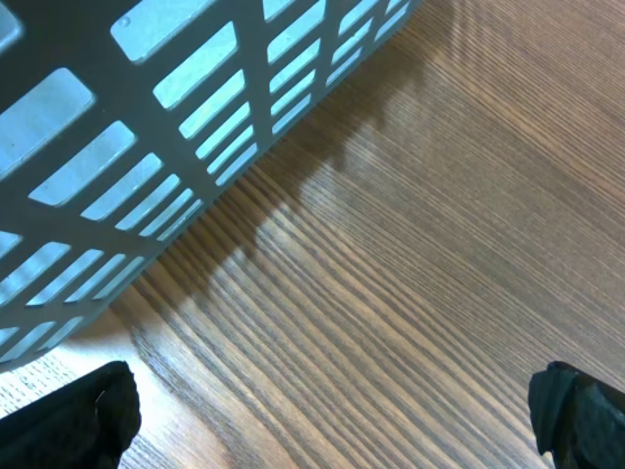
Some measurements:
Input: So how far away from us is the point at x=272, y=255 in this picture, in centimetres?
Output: 24.5 centimetres, roughly.
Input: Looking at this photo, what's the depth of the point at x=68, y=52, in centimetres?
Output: 8.2 centimetres.
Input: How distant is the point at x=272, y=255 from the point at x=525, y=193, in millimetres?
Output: I get 156 millimetres.
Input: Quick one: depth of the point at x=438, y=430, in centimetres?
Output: The point at x=438, y=430 sits about 22.2 centimetres away.
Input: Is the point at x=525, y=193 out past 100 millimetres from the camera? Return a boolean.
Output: true
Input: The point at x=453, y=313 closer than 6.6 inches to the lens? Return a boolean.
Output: false
